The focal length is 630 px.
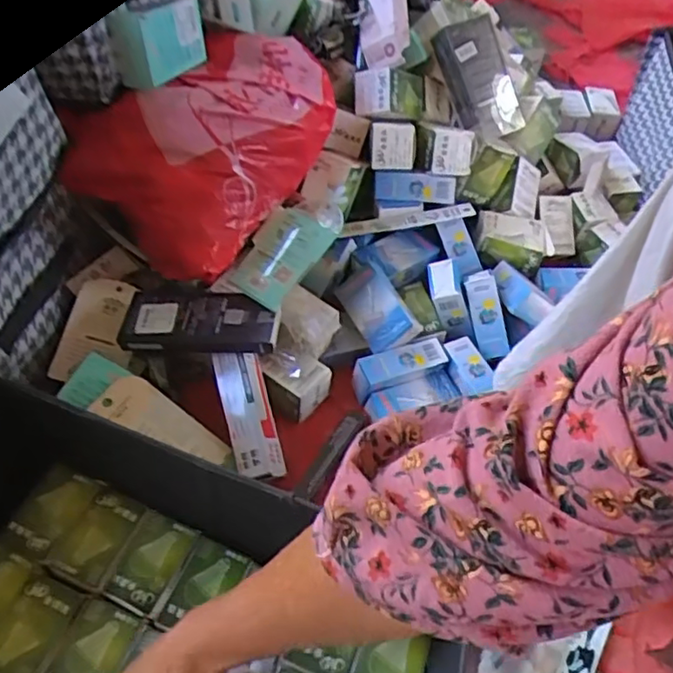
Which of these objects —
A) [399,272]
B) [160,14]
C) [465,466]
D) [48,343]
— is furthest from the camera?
[399,272]

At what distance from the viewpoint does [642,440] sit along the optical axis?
0.20 m

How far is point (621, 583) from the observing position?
0.23 metres

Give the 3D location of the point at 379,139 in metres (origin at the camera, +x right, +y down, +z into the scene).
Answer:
(0.051, -0.232, 0.741)

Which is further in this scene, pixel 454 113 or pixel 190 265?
pixel 454 113

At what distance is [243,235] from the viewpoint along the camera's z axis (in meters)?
0.67

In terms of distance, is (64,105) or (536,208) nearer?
(64,105)

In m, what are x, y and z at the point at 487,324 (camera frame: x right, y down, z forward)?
(0.174, -0.014, 0.725)

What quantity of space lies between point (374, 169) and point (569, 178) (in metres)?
0.30

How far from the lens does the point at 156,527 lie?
1.834 ft

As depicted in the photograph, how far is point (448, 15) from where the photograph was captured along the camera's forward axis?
80.4cm

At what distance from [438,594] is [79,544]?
400mm

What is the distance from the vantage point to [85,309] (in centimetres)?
68.7

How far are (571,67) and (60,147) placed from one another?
98.9 cm

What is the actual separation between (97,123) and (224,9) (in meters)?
0.21

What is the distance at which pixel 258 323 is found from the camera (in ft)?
2.09

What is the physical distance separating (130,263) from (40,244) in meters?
0.10

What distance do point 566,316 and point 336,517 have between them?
0.937 ft

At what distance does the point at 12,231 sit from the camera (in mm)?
591

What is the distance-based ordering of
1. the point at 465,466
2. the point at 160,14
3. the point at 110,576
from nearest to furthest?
the point at 465,466, the point at 110,576, the point at 160,14

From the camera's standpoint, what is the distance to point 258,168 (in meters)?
0.65

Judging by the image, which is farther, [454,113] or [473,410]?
[454,113]

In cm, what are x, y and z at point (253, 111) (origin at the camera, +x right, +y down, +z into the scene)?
(-8.4, -22.9, 64.0)
